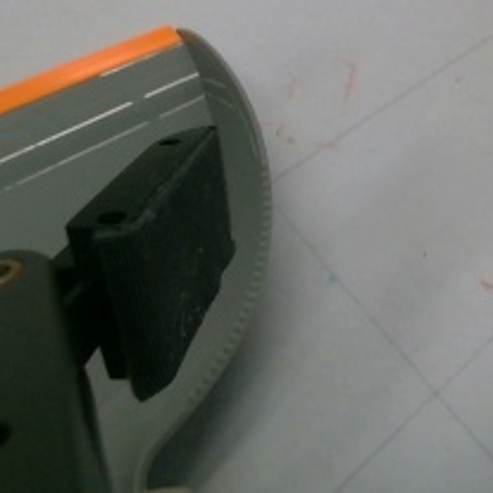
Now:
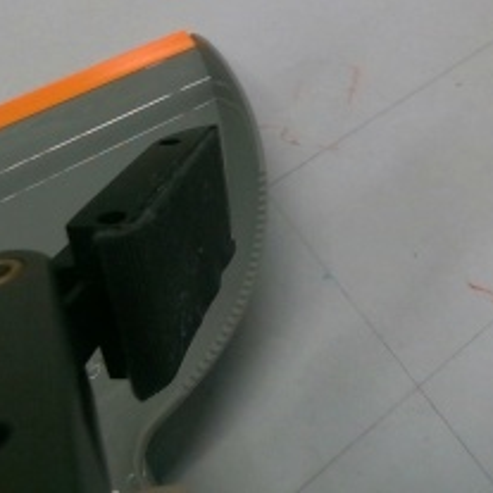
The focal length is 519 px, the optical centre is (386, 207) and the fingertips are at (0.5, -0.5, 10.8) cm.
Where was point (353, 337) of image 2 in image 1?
[364, 342]
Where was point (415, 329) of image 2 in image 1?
[429, 332]
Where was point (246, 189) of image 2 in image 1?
[244, 188]
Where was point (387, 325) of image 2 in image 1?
[399, 328]
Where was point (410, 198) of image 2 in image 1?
[415, 196]
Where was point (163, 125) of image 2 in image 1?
[151, 122]
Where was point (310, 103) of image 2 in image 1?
[306, 100]
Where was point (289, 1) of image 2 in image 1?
out of view
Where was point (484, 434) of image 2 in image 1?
out of view
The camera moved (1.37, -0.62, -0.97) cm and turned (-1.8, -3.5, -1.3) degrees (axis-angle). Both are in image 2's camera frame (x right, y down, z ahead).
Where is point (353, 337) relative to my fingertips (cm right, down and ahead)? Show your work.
In image 1: (364, 342)
Lens distortion: small
Corrected for the turn = (364, 342) rotated by (1.8, 3.5, 1.3) degrees = (393, 324)
Disparity in x = 393 - 353 = 40 px
Pixels from centre = 393 - 386 = 7 px
Depth = (focal length * move right - pixels from centre * move ahead) / disparity = (519 * 1.37 - 7 * (-0.97)) / 40 = (711.03 - (-6.79)) / 40 = 717.82 / 40 = 17.9 cm
Right of the camera = (x - centre x) * depth / focal length = (353 - 386) * 17.9 / 519 = -1.1 cm
Down from the camera = (y - centre y) * depth / focal length = (337 - 207) * 17.9 / 519 = 4.5 cm
From the fingertips = (right, down, depth) - fingertips = (-1.1, 4.5, 17.9) - (0.5, -0.5, 10.8) = (-1.6, 5.0, 7.1) cm
Between the fingers? no
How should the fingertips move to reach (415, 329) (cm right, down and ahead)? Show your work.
In image 1: (429, 332)
Lens distortion: small
Corrected for the turn = (429, 332) rotated by (1.8, 3.5, 1.3) degrees = (458, 317)
Disparity in x = 458 - 415 = 43 px
Pixels from centre = 458 - 386 = 72 px
Depth = (focal length * move right - pixels from centre * move ahead) / disparity = (519 * 1.37 - 72 * (-0.97)) / 43 = (711.03 - (-69.84)) / 43 = 780.87 / 43 = 18.2 cm
Right of the camera = (x - centre x) * depth / focal length = (415 - 386) * 18.2 / 519 = 1.0 cm
Down from the camera = (y - centre y) * depth / focal length = (329 - 207) * 18.2 / 519 = 4.3 cm
From the fingertips = (right, down, depth) - fingertips = (1.0, 4.3, 18.2) - (0.5, -0.5, 10.8) = (0.5, 4.8, 7.4) cm
Between the fingers? no
